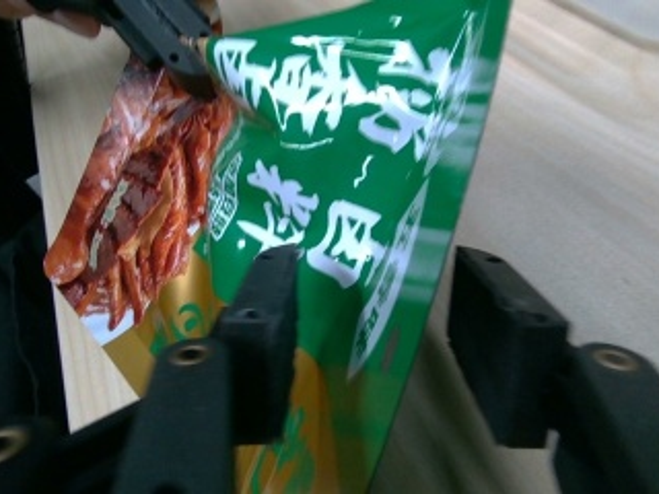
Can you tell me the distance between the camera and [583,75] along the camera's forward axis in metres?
0.158

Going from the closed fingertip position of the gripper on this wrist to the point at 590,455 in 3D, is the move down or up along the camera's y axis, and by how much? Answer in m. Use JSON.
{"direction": "down", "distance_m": 0.019}

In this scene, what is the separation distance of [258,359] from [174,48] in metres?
0.121

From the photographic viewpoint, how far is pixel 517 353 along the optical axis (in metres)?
0.068

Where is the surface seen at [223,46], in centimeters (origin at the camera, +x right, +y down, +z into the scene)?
(-3.1, -5.8, 12.9)

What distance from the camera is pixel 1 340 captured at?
0.819 feet

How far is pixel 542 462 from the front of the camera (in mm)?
106

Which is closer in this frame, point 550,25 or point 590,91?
point 590,91

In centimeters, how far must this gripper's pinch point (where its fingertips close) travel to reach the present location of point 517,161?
7.7

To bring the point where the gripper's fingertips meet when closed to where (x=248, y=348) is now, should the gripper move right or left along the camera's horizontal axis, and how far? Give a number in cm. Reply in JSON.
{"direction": "left", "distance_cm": 2.2}

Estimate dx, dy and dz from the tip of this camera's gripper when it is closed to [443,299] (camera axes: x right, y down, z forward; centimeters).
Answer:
(2.6, 0.8, 2.5)

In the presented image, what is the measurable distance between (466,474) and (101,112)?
0.898 feet

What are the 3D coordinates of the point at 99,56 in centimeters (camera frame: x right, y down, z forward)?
(-16.0, -13.3, 30.9)

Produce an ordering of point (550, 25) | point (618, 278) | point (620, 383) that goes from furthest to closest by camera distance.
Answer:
point (550, 25) > point (618, 278) > point (620, 383)

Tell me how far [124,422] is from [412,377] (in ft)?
0.289

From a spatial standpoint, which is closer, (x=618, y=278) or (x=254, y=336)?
(x=254, y=336)

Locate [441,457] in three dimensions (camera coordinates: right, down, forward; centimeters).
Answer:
(3.0, 5.7, 11.9)

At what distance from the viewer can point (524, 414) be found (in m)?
0.072

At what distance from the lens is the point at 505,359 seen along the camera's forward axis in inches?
2.82

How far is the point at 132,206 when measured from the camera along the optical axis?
18.5 centimetres

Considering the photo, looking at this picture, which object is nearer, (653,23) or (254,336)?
(254,336)

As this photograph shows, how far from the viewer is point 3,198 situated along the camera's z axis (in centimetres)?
44.5

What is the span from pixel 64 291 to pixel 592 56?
0.230 meters

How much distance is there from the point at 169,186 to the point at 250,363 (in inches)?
4.81

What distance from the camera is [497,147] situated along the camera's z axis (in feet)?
0.515

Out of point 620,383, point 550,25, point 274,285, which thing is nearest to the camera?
point 620,383

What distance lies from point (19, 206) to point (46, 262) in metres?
0.318
